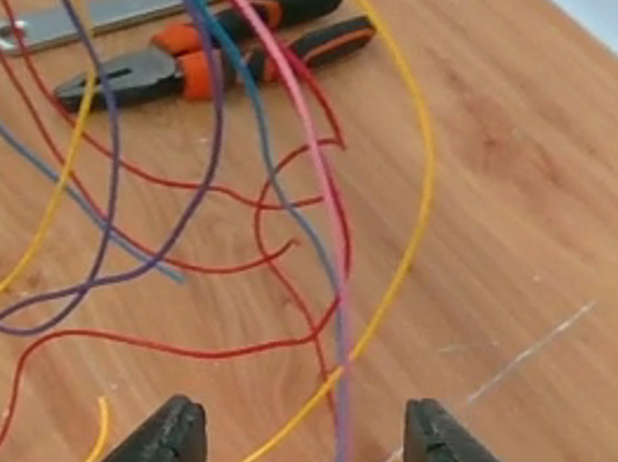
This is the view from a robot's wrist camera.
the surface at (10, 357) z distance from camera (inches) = 14.3
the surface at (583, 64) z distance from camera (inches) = 24.1
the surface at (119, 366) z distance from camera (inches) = 14.6
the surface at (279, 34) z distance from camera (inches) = 21.8
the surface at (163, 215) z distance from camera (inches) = 17.1
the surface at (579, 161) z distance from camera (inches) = 21.0
